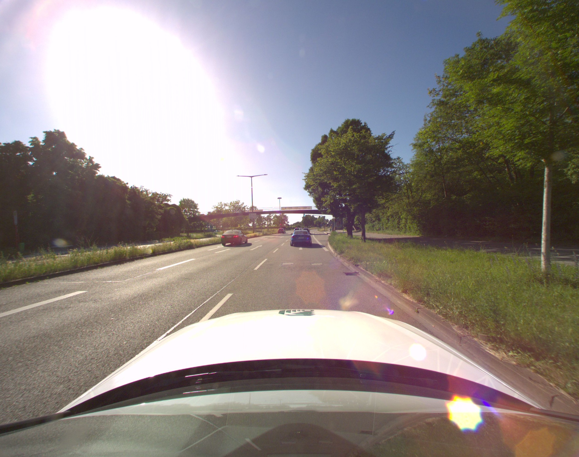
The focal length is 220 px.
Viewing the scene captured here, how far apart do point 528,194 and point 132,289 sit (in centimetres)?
1832

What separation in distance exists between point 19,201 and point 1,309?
30957mm

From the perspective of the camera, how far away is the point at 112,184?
3149cm

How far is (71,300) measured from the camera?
492 cm

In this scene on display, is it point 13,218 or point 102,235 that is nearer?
point 13,218

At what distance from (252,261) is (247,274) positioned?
3.00m

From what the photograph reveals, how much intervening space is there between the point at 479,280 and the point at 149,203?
47474 mm

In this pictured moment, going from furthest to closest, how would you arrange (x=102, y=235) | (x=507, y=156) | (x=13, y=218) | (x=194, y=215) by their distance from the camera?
(x=194, y=215) → (x=102, y=235) → (x=13, y=218) → (x=507, y=156)

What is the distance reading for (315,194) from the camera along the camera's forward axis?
992 inches

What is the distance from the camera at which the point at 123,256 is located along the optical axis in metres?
10.7

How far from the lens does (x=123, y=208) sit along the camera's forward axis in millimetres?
31927

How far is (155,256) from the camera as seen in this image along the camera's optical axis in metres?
13.0

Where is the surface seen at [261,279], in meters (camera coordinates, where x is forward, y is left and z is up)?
(6.83, 1.03, -1.62)

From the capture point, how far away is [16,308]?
14.8ft

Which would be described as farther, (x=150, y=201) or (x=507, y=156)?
(x=150, y=201)

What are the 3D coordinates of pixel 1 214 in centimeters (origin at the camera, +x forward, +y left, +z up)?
(1990, 2687, 111)

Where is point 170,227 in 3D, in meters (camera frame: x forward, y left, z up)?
(51.46, 29.30, 0.04)

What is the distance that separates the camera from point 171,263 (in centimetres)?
1050

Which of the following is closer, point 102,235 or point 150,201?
point 102,235

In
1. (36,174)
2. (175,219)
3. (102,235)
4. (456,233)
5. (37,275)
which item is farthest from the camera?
(175,219)

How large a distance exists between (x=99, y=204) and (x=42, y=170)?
6.71 meters

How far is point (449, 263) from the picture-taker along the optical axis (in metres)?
6.87

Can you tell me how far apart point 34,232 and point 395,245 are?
35.4 metres
